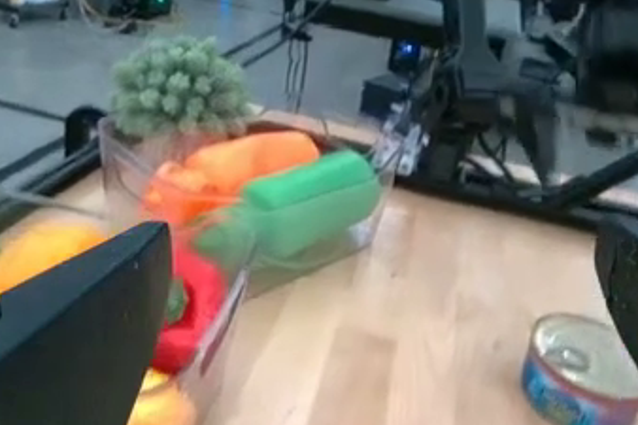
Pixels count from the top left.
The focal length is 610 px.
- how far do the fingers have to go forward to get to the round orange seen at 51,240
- roughly 17.5 centimeters
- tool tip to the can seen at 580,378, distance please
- roughly 36.6 centimeters
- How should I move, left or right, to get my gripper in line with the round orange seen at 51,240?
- left
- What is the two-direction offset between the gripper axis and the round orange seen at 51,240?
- 14.9 centimeters left, then 10.3 centimeters down
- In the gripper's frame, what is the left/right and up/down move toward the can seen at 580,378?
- 16.0 centimeters right, then 23.7 centimeters down
